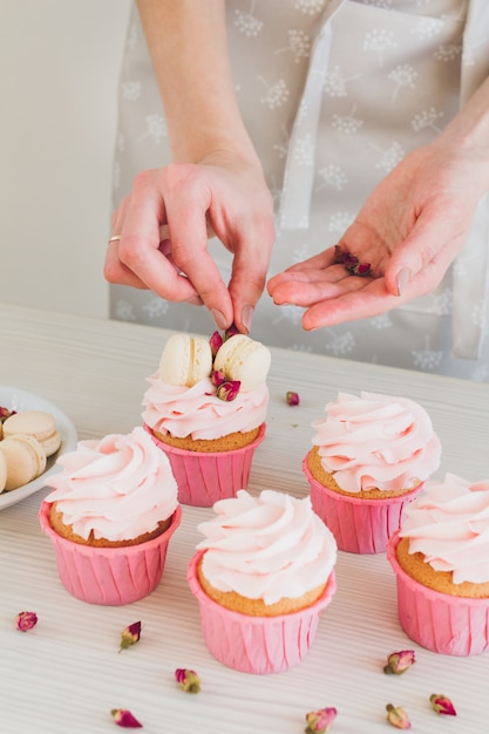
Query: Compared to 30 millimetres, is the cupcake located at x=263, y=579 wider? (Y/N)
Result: Y
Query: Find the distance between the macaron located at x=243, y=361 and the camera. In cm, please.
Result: 76.6 centimetres
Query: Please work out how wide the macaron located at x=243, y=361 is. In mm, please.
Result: 29 millimetres
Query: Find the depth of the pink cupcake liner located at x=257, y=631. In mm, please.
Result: 652 millimetres
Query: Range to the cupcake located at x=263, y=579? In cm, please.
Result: 64.6 centimetres
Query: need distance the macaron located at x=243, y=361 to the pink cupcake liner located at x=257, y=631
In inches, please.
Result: 6.7 inches
